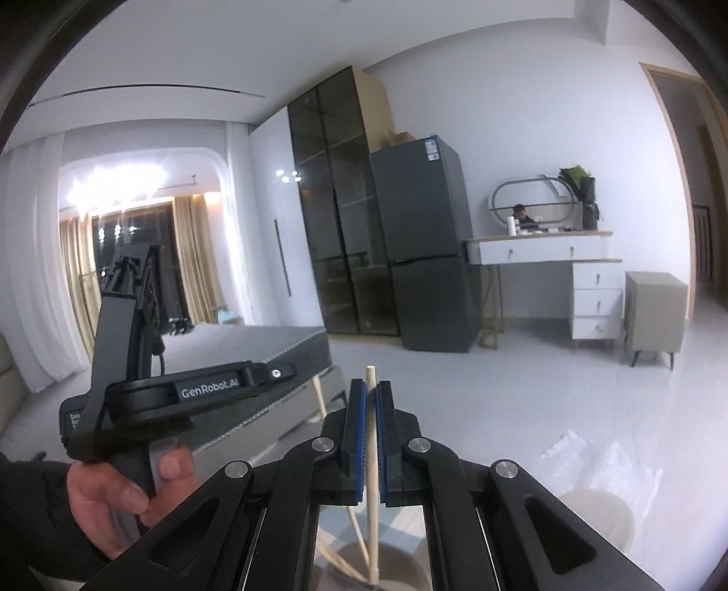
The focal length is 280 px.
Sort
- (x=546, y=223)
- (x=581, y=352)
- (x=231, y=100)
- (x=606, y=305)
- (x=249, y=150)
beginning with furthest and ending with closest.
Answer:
(x=249, y=150) → (x=231, y=100) → (x=546, y=223) → (x=581, y=352) → (x=606, y=305)

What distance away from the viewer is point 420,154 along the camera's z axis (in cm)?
149.2

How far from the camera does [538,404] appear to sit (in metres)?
1.077

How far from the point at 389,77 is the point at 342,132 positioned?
0.798 meters

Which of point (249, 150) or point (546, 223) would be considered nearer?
point (546, 223)

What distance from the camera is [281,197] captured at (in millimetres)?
2365

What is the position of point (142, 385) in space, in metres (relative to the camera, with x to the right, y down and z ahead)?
(-0.101, 0.031, 0.090)

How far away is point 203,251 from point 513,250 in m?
4.229

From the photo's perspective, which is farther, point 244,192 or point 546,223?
point 244,192

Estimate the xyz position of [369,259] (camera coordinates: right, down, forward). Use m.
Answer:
(-0.017, -0.412, 2.044)

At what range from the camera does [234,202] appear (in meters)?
2.430

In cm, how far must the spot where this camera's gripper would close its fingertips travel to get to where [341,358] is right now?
196.2

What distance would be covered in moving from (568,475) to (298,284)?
2.461 m

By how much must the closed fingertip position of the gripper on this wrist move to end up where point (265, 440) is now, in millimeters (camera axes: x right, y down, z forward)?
(-409, 447, 825)

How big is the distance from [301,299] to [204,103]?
85.10 inches

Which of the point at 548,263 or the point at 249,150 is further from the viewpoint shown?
the point at 249,150

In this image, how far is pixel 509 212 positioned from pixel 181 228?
169.69 inches

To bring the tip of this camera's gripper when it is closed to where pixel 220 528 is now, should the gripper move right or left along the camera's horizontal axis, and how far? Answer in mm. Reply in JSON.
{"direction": "left", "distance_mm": 37}

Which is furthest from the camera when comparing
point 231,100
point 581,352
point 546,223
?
point 231,100

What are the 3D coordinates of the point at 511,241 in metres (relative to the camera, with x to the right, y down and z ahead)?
(0.798, -0.426, 1.424)

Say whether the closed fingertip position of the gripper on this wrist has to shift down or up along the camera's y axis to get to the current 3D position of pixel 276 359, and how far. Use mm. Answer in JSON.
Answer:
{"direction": "down", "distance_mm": 133}

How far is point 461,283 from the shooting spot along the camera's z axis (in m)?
1.634

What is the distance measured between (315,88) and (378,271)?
1.736 m

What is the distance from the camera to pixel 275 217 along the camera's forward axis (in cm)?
247.6

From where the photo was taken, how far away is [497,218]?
1.761m

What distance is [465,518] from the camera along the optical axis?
5.0cm

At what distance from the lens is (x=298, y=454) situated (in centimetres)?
7.5
